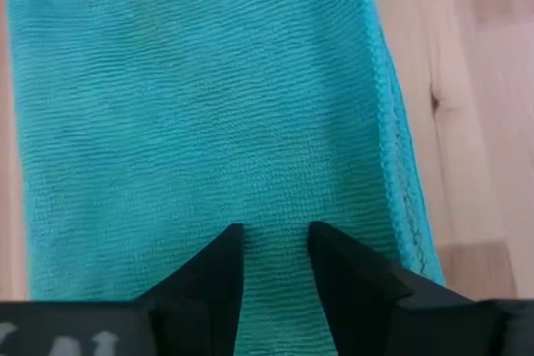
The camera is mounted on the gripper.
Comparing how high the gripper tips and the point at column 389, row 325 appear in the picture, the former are higher.
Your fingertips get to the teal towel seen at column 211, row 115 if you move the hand 2.3 cm to the left, 3.8 cm up and 2.4 cm forward.
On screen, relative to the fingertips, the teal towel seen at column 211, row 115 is higher.
